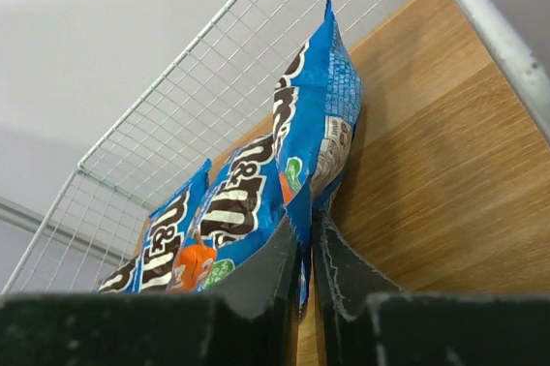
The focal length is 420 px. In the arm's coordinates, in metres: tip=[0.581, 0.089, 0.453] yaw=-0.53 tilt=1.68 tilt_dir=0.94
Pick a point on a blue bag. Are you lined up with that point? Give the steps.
Blue bag: at (314, 133)
Where the gripper would land, going straight down: (346, 247)
Gap right in the picture: about 0.021 m (measured in the arm's xy plane; from this camera angle, the point appears left of the landing spot)
Gap up in the picture: about 0.014 m
Picture right, in the arm's axes = (cos(yaw), sin(yaw)) = (cos(-0.53), sin(-0.53)) = (0.863, -0.506)
Picture up, in the arm's axes = (-sin(yaw), cos(yaw)) = (0.506, 0.863)
Move = gap right * picture right + gap up * picture up = 0.021 * (0.863, -0.506) + 0.014 * (0.506, 0.863) = (0.025, 0.001) m
Goal = tip + move = (0.581, 0.089) + (0.025, 0.001) = (0.606, 0.090) m
Distance to move = sqrt(0.025^2 + 0.001^2) = 0.025 m
Lined up (within 0.02 m)? 0.025 >= 0.02, so no
